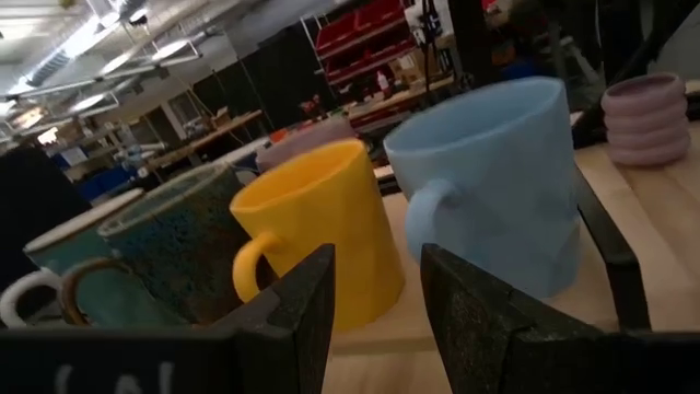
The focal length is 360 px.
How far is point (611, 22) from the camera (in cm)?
169.3
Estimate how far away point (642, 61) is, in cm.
57.3
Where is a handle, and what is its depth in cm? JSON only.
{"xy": [266, 241], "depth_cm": 19.2}
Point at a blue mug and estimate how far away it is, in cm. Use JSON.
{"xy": [479, 152], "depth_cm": 14.8}
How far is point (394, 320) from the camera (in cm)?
22.0
